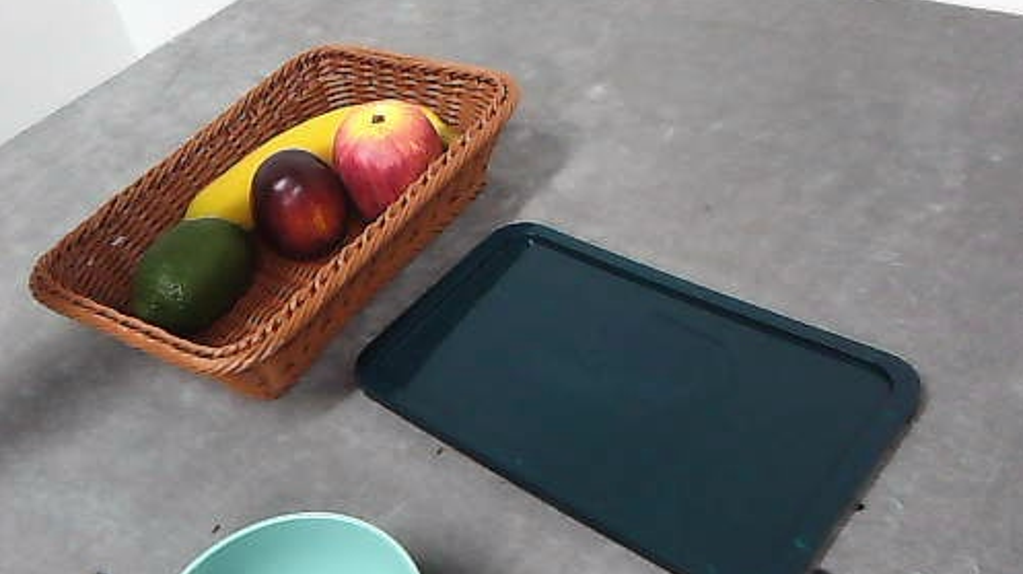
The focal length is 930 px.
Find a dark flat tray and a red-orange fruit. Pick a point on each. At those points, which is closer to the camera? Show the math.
Dark flat tray: at (639, 406), depth ≈ 47.9 cm
Red-orange fruit: at (385, 155), depth ≈ 56.8 cm
Compare the depths: 47.9 < 56.8
Answer: dark flat tray
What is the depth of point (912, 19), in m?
0.68
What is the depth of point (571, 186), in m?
0.62
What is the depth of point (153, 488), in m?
0.51
